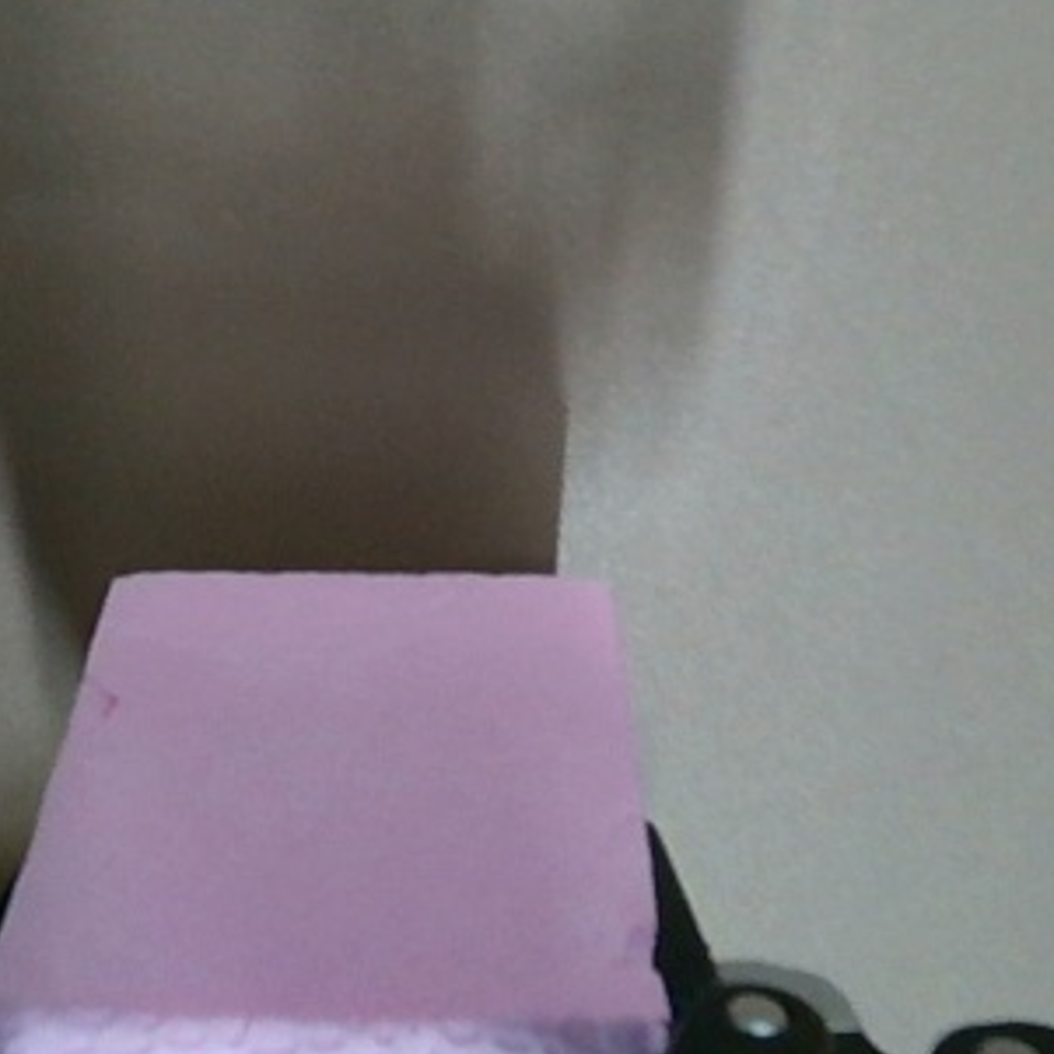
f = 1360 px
the pink block at [348, 793] span across = 5.7 cm
the pink block at [348, 793] depth value = 13.1 cm
